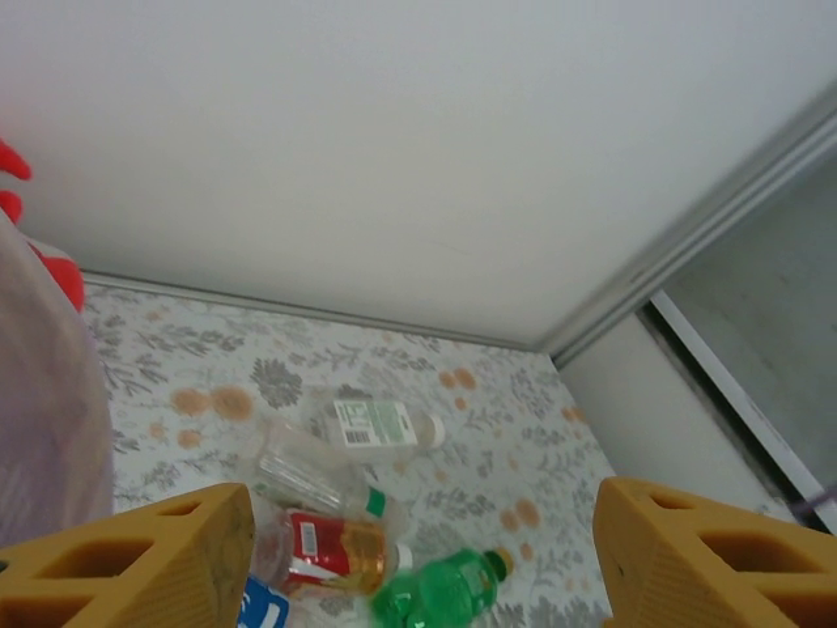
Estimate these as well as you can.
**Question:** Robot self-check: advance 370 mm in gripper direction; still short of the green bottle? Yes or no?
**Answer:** No

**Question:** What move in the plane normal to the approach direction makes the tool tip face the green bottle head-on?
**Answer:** 27 mm right / 329 mm down

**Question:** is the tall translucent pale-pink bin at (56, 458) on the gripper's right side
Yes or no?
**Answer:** No

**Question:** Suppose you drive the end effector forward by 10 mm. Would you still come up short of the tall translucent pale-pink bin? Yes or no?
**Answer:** Yes

